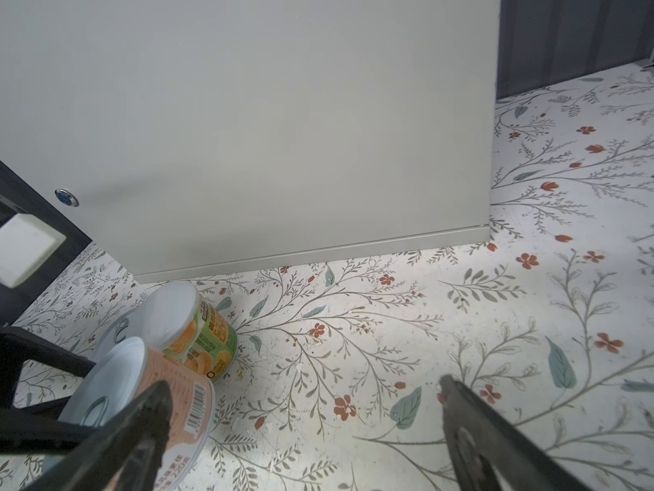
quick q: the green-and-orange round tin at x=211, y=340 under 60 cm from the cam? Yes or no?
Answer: Yes.
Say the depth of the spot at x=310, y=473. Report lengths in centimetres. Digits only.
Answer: 21.2
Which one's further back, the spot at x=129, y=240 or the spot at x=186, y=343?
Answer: spot at x=129, y=240
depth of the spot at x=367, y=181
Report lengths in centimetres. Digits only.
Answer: 26.5
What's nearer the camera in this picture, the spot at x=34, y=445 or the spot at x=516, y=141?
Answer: spot at x=34, y=445
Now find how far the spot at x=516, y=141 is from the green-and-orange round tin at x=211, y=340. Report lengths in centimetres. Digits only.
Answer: 44.7
